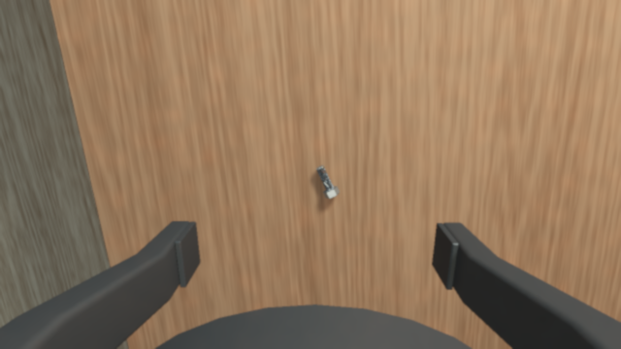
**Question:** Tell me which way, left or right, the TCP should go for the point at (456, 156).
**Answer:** Hmm, right.

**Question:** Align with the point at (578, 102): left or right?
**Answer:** Right, no doubt.

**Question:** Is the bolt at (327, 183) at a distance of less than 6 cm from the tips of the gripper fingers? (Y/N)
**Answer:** N.

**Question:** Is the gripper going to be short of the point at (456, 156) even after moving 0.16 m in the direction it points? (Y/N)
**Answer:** N.

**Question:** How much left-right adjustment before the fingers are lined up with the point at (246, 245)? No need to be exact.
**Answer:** Approximately 5 cm left.

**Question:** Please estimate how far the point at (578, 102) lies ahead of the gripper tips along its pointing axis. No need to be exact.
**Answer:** Roughly 10 cm ahead of the tips.

